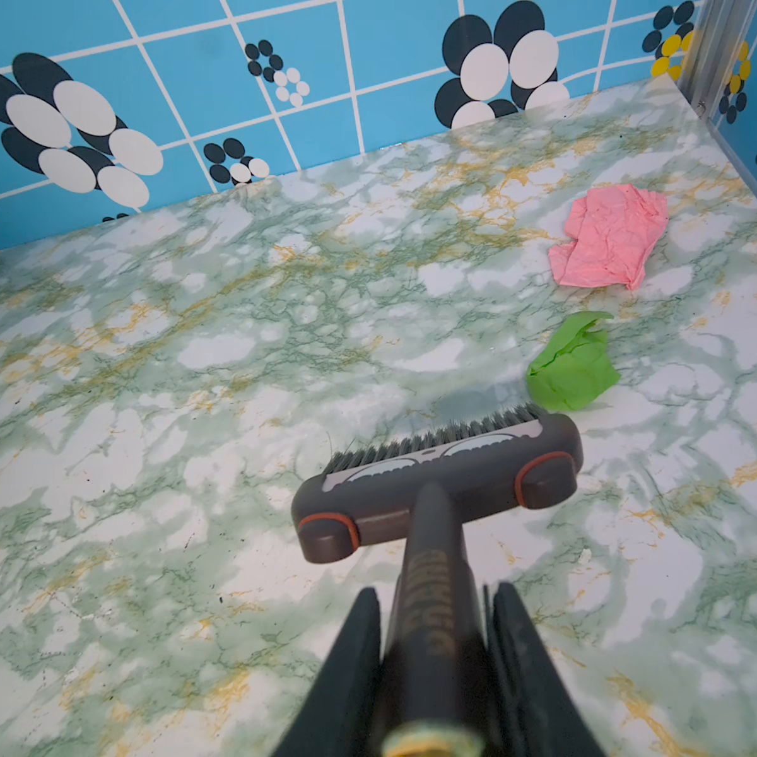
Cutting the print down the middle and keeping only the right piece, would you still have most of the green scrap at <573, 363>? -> Yes
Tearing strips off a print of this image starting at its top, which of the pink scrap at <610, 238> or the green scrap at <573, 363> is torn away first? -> The pink scrap
